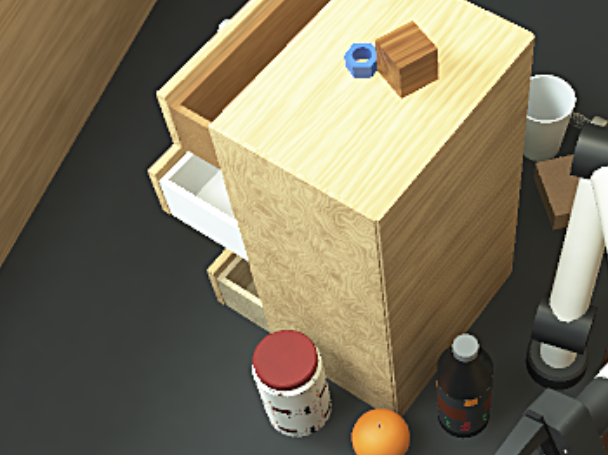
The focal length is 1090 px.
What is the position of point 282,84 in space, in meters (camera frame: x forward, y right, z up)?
(1.146, -0.021, 0.146)

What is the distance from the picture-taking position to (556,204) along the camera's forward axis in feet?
5.07

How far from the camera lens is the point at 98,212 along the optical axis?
65.81 inches

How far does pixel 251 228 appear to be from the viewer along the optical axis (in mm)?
1253

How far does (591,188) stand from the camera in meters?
1.23

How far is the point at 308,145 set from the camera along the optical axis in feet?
3.60

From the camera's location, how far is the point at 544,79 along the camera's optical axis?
5.213 feet

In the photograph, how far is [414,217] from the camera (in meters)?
1.11

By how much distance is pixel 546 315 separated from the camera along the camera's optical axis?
1330 millimetres

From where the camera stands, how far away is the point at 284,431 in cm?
142.2

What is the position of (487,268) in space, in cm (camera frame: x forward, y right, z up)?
(142.1, 24.0, -5.3)
